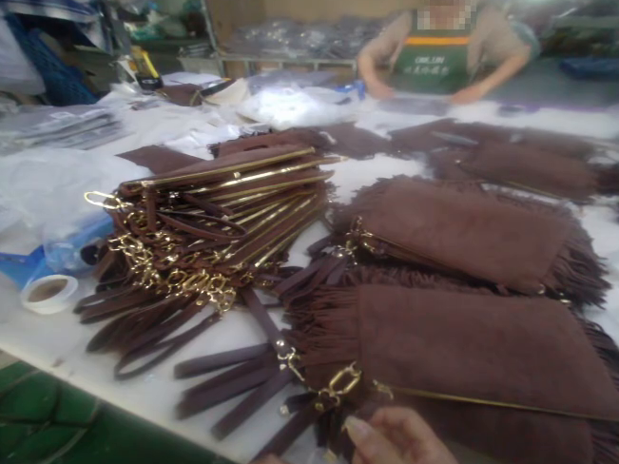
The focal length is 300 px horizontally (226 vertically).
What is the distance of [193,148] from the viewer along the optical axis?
3.237 feet

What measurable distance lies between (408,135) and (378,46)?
778 mm

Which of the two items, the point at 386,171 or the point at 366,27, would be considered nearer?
the point at 386,171

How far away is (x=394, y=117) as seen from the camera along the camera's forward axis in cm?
111.9

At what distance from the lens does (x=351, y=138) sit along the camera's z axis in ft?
3.277

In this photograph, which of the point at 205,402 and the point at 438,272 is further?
the point at 438,272

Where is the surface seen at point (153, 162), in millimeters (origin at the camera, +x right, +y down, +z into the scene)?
(-460, -276, 864)

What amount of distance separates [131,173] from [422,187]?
1.979 feet

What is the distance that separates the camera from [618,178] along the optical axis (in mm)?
758

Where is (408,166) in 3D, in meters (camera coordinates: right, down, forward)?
(0.290, -0.258, 0.857)

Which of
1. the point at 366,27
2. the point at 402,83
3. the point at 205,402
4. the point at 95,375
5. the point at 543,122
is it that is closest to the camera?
the point at 205,402

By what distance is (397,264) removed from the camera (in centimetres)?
52.1

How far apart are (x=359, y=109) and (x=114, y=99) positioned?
123.5cm

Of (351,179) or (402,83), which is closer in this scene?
(351,179)

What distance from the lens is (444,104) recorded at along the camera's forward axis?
123.5 cm

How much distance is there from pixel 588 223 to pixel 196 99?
4.832ft

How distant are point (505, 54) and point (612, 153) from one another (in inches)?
31.63

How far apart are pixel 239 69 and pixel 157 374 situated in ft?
8.123

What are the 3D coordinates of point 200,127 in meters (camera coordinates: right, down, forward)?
(-0.423, -0.540, 1.128)

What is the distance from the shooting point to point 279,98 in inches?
39.57

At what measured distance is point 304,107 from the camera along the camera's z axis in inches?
39.24

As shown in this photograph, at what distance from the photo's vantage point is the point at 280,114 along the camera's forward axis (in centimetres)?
98.7

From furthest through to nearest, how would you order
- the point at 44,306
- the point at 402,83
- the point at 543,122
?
the point at 402,83 → the point at 543,122 → the point at 44,306
